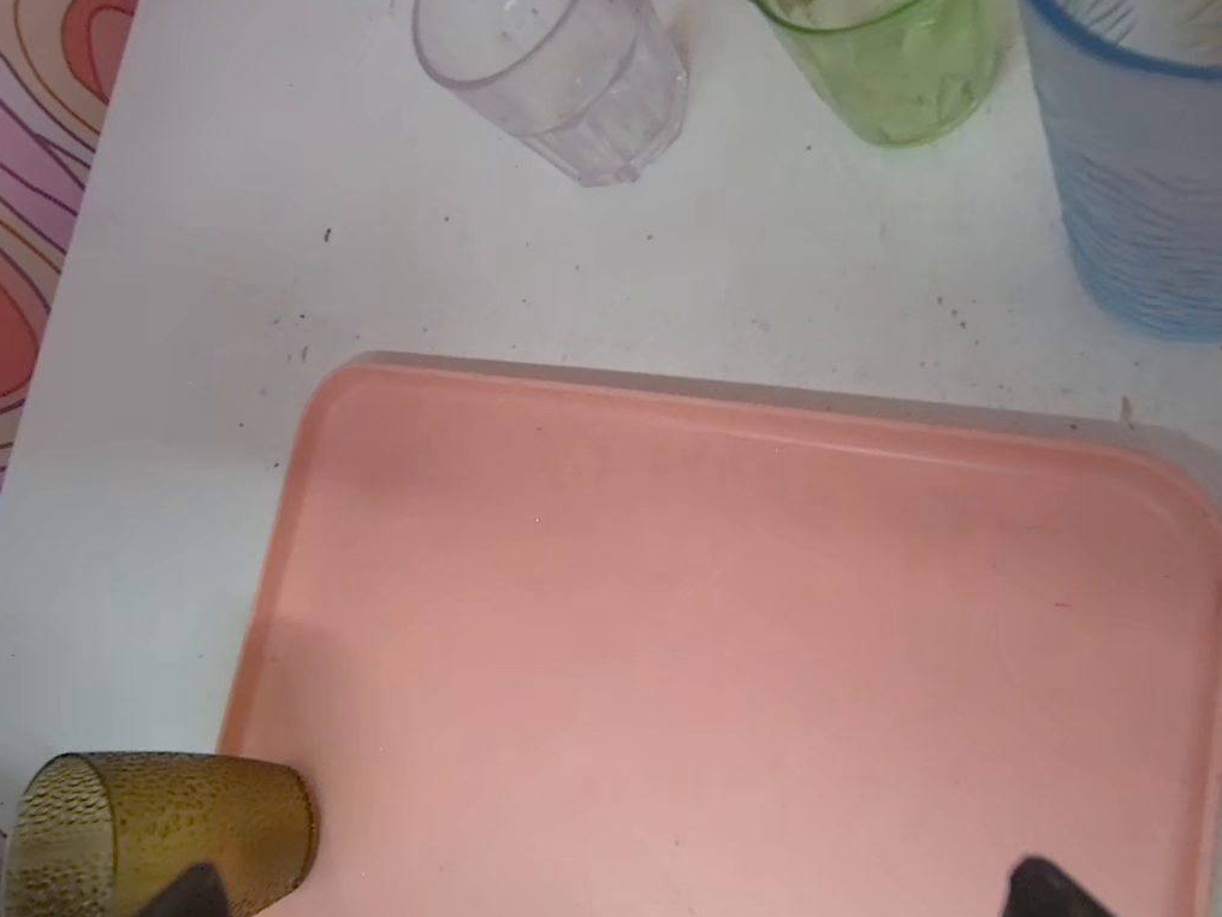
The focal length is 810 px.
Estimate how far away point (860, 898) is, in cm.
24.4
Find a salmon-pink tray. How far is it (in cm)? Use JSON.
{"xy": [693, 680], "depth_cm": 28.6}
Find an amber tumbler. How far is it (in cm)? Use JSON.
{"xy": [116, 816], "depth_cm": 28.3}
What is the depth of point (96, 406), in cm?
54.1
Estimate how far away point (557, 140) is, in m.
0.315
